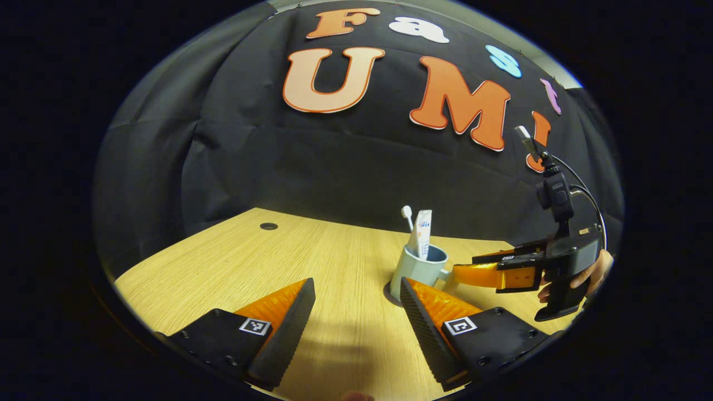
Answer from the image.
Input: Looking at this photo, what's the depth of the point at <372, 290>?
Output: about 0.264 m
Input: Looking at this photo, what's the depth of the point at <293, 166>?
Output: about 0.527 m
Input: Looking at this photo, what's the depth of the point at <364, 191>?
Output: about 0.546 m
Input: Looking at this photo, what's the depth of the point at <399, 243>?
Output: about 0.496 m
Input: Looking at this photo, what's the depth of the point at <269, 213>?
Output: about 0.561 m
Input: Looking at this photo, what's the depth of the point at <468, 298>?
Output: about 0.245 m
